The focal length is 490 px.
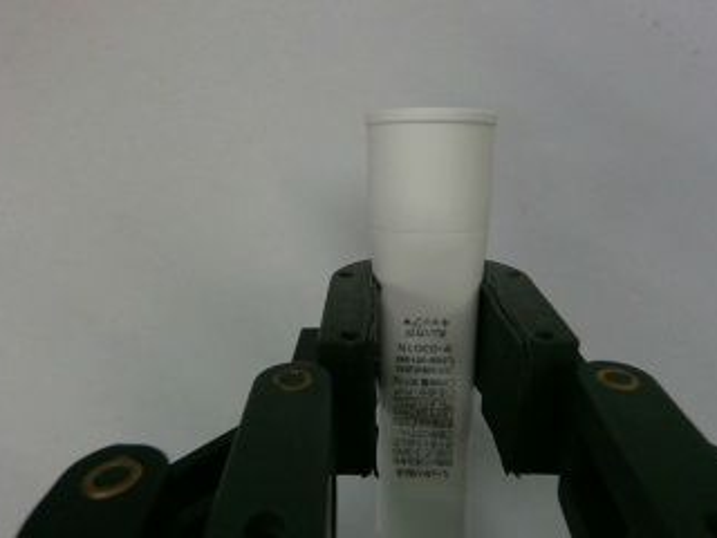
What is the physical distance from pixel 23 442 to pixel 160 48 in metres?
0.130

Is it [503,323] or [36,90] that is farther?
[36,90]

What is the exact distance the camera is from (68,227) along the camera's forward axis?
15.8cm

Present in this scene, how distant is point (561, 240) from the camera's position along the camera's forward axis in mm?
139

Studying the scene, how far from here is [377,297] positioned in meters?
0.089

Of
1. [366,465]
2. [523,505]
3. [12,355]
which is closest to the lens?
[366,465]

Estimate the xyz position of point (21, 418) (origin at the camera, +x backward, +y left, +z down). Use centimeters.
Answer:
(-14.9, 10.0, 4.4)

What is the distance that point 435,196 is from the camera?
8.3 centimetres

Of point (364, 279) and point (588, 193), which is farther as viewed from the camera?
point (588, 193)

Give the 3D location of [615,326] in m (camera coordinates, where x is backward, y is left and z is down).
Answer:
(-0.133, -0.072, 0.016)

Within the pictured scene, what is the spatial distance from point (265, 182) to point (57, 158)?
0.232 feet

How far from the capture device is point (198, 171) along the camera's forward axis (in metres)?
0.156

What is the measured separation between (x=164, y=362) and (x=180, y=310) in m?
0.016

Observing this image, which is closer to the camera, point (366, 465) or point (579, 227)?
point (366, 465)

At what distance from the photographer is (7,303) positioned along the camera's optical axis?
0.510 ft

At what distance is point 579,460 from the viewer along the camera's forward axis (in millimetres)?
67

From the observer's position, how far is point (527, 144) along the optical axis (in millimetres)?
145

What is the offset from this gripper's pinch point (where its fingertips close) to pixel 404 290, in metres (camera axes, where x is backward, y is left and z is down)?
(0.026, 0.006, -0.003)

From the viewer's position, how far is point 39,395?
149 millimetres

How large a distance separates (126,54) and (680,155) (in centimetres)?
18.0

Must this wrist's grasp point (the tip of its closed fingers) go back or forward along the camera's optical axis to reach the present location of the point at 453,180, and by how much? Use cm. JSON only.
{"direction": "back", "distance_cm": 2.9}

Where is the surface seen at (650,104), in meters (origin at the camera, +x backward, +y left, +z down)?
(-0.143, -0.089, -0.050)

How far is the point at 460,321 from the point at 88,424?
4.71 inches

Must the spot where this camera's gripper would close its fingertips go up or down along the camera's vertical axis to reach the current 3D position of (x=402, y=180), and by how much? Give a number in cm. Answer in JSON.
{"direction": "up", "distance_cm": 2.2}

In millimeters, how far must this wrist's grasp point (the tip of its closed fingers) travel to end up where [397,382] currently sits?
29

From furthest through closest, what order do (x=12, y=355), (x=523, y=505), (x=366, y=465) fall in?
1. (x=12, y=355)
2. (x=523, y=505)
3. (x=366, y=465)

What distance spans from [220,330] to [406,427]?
3.05 inches
